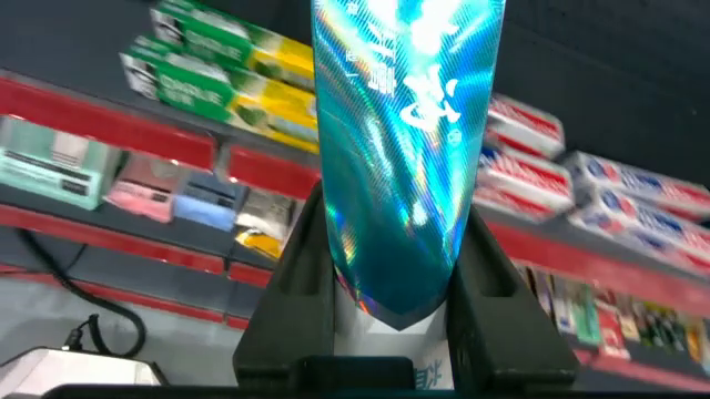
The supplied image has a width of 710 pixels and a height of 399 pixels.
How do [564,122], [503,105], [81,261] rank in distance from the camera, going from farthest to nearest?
[81,261], [564,122], [503,105]

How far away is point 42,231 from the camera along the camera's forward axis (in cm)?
70.8

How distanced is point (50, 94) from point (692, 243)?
70.2 centimetres

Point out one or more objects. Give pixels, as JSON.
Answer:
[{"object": "teal shiny toothpaste box", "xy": [405, 144]}]

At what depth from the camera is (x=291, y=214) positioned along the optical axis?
774mm

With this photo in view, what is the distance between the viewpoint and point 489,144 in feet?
1.22

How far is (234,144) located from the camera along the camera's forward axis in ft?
1.19

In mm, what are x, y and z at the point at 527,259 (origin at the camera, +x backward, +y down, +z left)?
(-432, 65, -220)

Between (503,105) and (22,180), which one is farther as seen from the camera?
(22,180)

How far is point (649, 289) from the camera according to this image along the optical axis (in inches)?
18.04

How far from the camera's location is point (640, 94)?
0.56 metres

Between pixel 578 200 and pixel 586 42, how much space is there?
0.828 feet

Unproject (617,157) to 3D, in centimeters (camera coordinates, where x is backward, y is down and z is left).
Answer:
(-51.7, -7.0, -39.8)

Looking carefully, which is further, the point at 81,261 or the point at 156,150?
the point at 81,261

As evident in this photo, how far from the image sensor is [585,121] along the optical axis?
536 mm

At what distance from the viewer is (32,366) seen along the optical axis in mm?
814

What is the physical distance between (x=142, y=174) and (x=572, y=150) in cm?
74.4

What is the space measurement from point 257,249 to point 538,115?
0.56 metres
